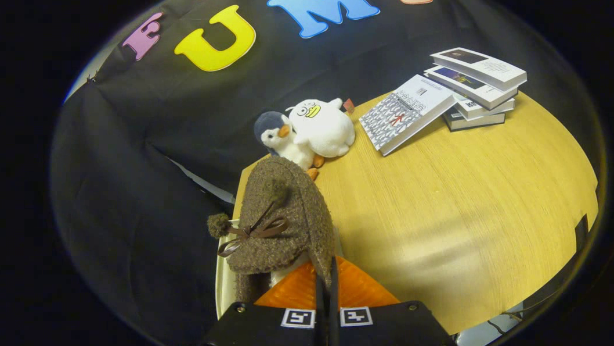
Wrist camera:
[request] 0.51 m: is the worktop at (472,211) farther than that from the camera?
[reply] No
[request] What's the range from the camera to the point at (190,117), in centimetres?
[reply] 71.4 cm
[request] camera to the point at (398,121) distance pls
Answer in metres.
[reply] 0.406 m
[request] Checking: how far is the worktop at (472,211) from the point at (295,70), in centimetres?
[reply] 74.6 cm
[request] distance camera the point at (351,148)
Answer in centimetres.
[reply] 52.2 cm
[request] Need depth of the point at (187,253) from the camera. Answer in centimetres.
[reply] 67.3 cm
